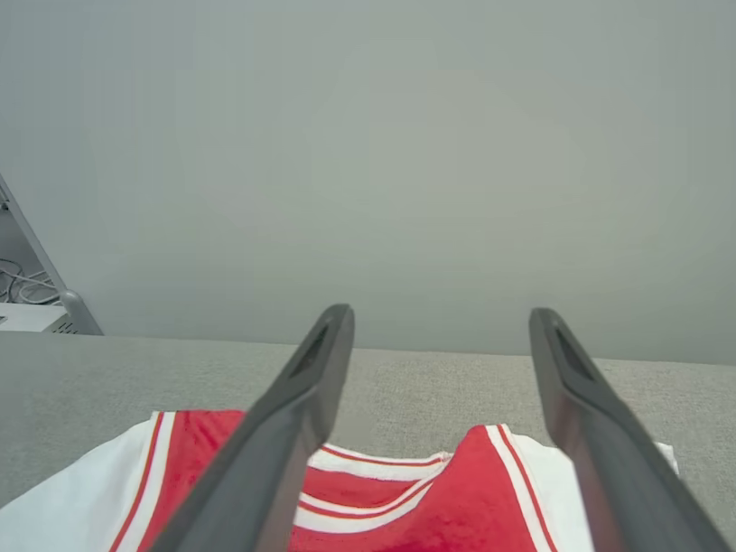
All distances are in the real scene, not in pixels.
The Euclidean distance from pixel (442,415) to pixel (541,40) measures 366 millimetres.
From where the picture was taken, pixel (34,14) is about 576 millimetres away.
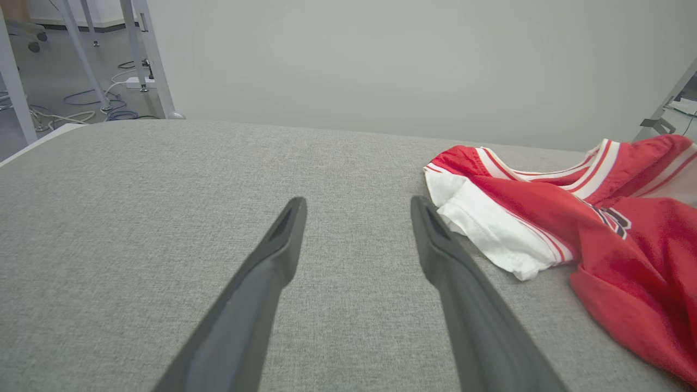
The Euclidean distance from pixel (89,265) to pixel (102,110) measures 1351 millimetres.
From where the picture was taken, pixel (89,265) is about 184 millimetres away.
